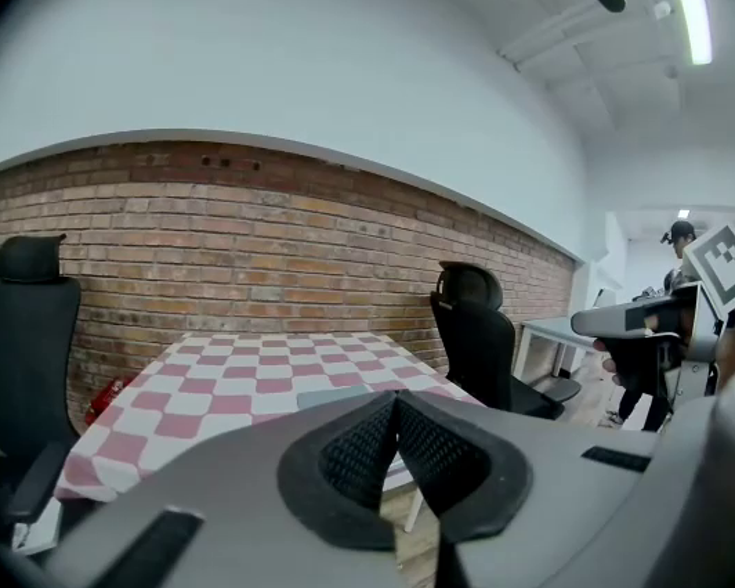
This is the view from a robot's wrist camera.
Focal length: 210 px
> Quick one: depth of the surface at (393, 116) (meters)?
0.674 meters.
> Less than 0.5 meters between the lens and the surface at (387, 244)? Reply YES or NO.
NO.
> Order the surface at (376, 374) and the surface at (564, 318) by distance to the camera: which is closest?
The surface at (376, 374).
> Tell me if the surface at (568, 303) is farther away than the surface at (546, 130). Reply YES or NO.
YES.
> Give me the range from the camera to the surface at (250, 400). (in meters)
0.386 meters.
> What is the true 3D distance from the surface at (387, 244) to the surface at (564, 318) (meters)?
2.193 meters.
